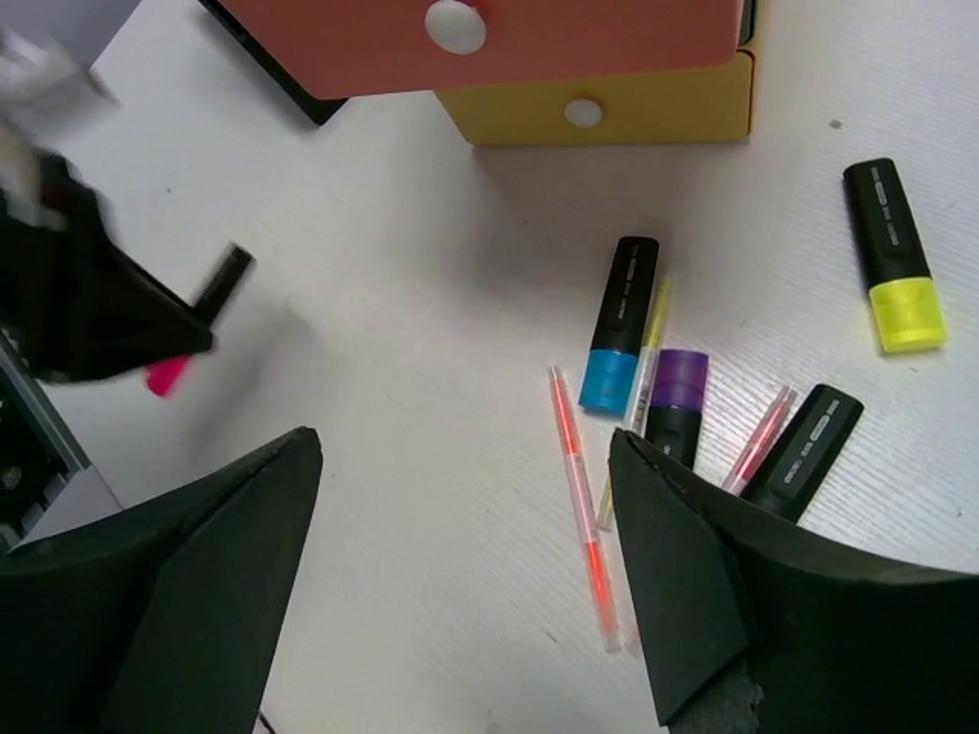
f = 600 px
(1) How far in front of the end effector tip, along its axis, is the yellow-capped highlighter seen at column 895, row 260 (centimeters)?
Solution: 14.9 centimeters or so.
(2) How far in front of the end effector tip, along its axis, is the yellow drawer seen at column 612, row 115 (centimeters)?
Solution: 26.4 centimeters or so.
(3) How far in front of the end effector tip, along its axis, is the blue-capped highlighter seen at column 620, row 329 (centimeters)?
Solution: 15.0 centimeters or so.
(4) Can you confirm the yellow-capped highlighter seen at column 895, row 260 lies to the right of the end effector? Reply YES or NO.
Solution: YES
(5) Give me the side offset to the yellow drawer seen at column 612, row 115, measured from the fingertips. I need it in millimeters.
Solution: 78 millimeters right, approximately.
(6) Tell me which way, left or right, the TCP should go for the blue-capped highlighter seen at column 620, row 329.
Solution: From what I can see, right.
